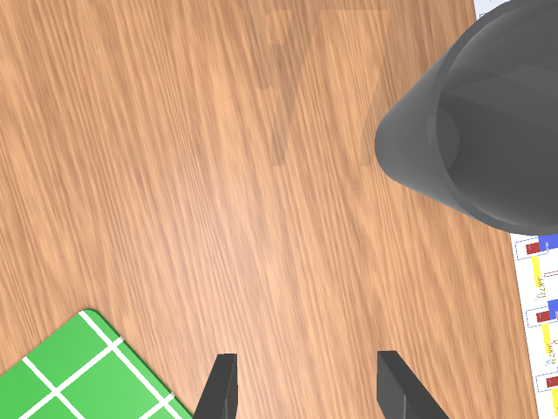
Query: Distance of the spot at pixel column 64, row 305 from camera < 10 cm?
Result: no
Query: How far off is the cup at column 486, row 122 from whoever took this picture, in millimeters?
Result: The depth is 180 mm.
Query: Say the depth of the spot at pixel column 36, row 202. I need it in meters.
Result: The camera is 0.213 m from the spot at pixel column 36, row 202.
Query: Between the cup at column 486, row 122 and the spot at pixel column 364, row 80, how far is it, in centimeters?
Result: About 7.1 cm apart.
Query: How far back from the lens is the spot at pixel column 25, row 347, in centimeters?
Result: Depth: 22.4 cm.
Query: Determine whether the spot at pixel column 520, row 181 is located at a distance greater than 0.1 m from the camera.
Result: yes
